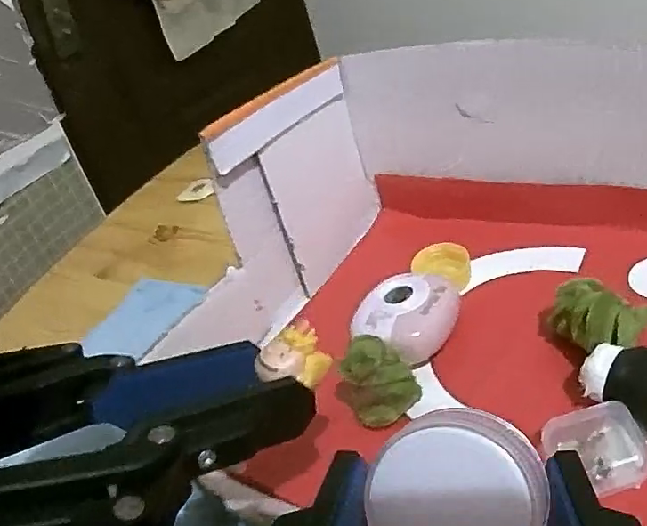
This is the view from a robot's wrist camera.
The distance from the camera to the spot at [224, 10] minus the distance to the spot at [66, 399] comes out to 116.6 cm.
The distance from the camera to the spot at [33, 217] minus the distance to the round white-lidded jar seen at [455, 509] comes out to 89.8 cm.
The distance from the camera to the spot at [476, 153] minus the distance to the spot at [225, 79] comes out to -108.9 cm.
